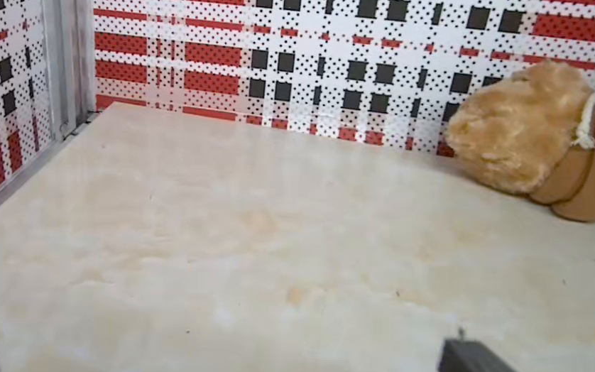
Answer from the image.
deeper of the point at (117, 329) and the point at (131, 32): The point at (131, 32)
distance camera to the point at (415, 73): 54.0 centimeters
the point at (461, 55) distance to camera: 52.8 centimeters
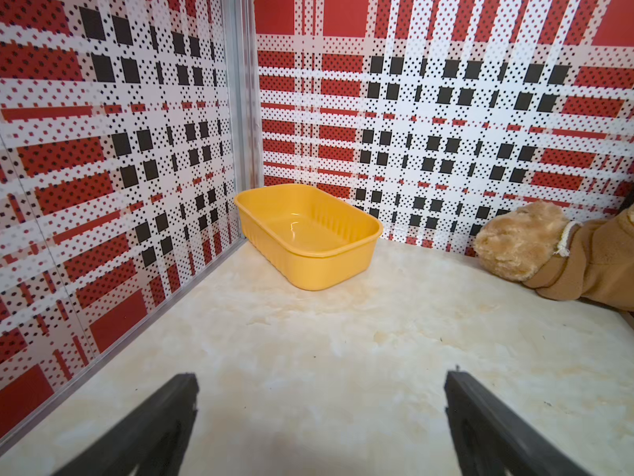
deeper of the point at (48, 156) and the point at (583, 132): The point at (583, 132)
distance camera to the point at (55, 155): 23.9 centimeters
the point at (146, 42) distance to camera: 30.0 centimeters
